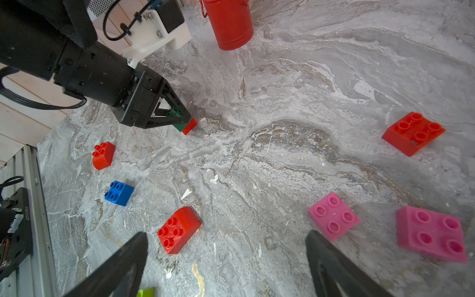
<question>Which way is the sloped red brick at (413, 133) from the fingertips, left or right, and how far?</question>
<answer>19.5 centimeters right or so.</answer>
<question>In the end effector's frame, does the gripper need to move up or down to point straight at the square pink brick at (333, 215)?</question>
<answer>Move down.</answer>
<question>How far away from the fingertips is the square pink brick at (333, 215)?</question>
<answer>My estimate: 12.7 centimeters.</answer>
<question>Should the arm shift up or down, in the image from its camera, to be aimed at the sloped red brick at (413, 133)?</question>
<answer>I'd say up.</answer>
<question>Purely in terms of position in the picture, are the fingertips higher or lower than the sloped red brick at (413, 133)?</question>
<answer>The fingertips are lower in the picture.</answer>
